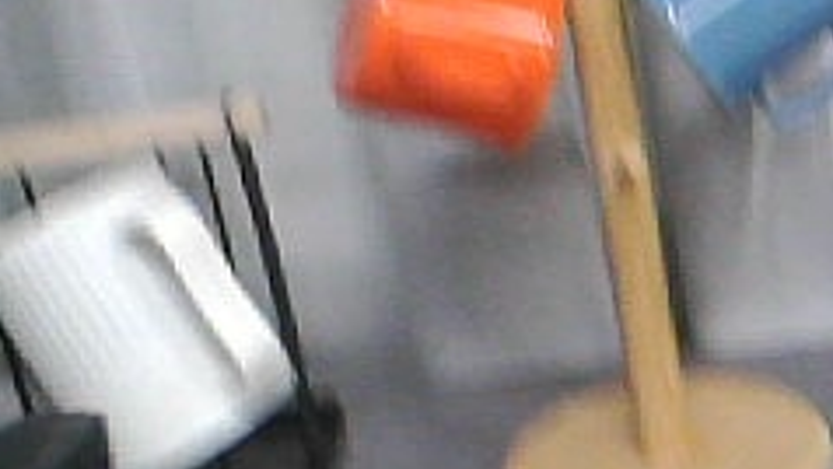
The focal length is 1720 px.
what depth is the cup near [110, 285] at ~63.7 cm
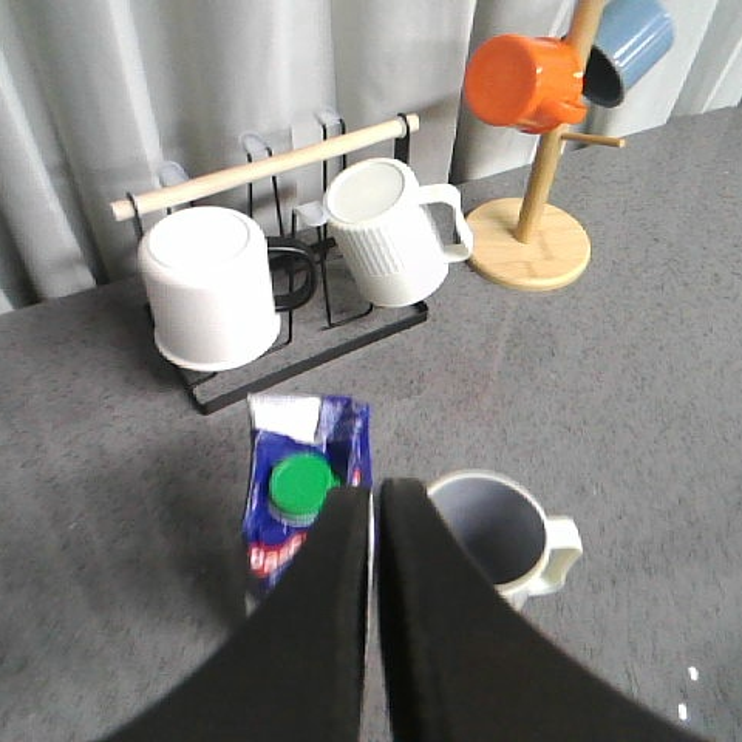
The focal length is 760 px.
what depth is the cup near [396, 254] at ~59.1 cm
